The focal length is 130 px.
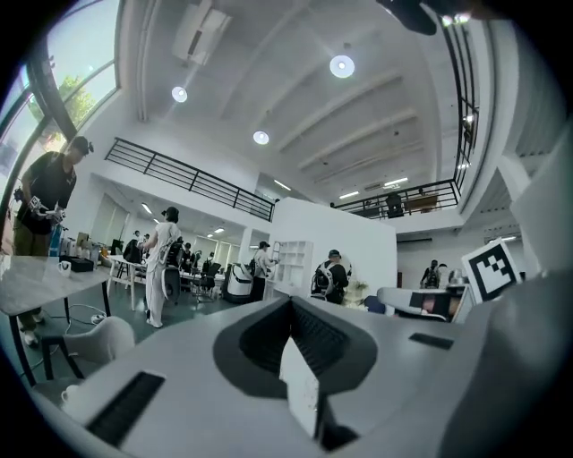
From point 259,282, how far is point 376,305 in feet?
9.234

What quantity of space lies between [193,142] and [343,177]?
6958 millimetres

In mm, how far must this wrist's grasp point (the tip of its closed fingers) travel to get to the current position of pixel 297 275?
3380

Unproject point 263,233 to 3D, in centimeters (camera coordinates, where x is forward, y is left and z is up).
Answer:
(517.4, 88.0, -15.4)

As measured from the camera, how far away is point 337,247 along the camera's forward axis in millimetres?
2933

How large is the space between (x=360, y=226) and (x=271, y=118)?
16.819 ft

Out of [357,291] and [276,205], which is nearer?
[357,291]

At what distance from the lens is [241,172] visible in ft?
15.848

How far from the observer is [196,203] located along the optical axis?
3.618 m

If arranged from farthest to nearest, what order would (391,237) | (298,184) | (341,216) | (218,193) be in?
(298,184) > (218,193) > (341,216) > (391,237)

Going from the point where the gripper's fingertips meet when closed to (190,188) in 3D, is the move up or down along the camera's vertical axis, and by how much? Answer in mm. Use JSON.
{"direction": "up", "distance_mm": 1362}

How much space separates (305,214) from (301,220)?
23.1 centimetres

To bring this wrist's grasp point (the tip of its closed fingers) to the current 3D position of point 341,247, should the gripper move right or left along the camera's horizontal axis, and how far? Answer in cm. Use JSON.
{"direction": "right", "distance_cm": 121.3}

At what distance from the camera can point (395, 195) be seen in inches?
144.70

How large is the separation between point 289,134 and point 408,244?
6077mm

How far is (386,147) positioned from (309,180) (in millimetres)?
4146

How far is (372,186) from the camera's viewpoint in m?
6.191

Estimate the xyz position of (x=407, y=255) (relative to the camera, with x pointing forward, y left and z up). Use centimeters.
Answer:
(338.1, -383.3, -80.5)

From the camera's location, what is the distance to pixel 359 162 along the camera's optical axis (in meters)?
5.549

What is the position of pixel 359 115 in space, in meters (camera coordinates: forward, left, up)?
(3.711, -2.681, 4.204)

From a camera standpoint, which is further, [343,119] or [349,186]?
[349,186]

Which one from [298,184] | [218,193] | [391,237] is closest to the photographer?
[391,237]

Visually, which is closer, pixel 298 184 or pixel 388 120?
pixel 388 120

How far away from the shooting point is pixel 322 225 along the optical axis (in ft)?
11.074

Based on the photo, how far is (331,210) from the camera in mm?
3282

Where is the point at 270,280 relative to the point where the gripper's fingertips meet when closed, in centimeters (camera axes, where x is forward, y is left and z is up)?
(343.8, 43.3, -133.1)

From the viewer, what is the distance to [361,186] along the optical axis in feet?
22.306
